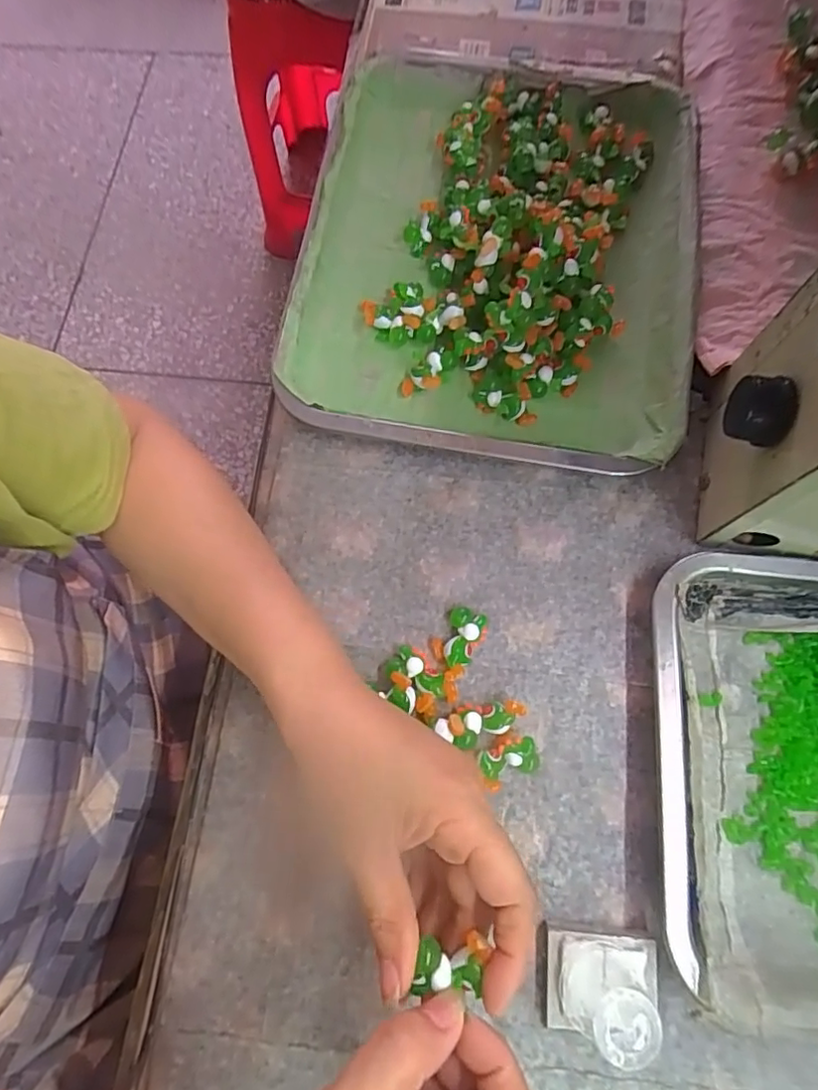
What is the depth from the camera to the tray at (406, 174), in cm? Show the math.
Edges: (293, 272), (698, 272)
Physical size parallel to the image plane ≈ 26.4 cm
Apparent size = 698 - 293 = 405 px
Focal length ≈ 580 px
Depth = focal length * physical size / apparent size = 580 * 26.4 / 405 = 37.8 cm
